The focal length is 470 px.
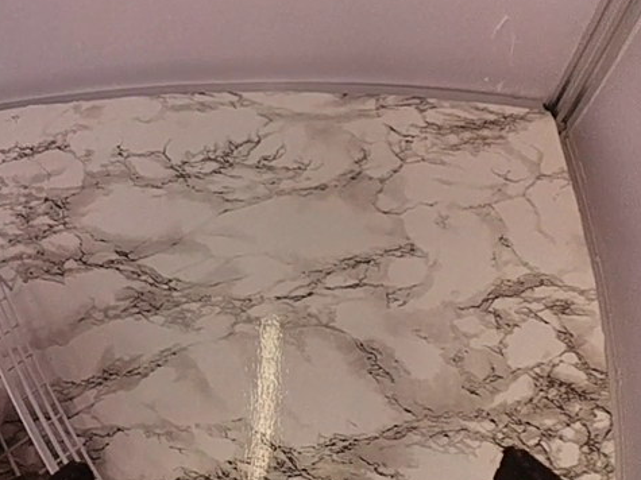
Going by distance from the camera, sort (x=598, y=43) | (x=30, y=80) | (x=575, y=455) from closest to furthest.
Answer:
(x=575, y=455) < (x=598, y=43) < (x=30, y=80)

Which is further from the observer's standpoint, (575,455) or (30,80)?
(30,80)

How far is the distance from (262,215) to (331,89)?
0.165 meters

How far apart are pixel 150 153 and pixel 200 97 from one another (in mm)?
83

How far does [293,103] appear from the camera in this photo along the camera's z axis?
0.463 meters

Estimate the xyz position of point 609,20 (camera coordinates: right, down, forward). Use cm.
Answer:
(28.5, -21.4, 36.2)

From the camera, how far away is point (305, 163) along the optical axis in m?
0.429

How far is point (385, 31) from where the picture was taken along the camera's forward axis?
42.9 cm

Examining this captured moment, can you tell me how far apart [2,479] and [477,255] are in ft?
1.483

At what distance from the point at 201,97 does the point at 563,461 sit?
485 millimetres

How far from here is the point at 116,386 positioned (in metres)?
0.332

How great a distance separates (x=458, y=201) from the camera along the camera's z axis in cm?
41.5

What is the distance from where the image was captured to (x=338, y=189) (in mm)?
417

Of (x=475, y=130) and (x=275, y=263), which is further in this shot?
(x=475, y=130)

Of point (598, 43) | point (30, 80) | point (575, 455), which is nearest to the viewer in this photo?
point (575, 455)

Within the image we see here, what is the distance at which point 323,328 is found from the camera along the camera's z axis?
14.15 inches

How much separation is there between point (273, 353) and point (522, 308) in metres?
0.213

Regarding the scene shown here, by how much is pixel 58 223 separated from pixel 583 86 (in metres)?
0.569

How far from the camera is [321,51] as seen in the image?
453 mm

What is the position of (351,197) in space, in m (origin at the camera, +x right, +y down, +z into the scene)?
(0.028, -0.038, 0.414)

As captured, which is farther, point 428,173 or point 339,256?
point 428,173

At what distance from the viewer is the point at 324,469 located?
31.1 centimetres

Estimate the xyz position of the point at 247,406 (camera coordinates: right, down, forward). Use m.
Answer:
(-0.054, 0.125, 0.330)
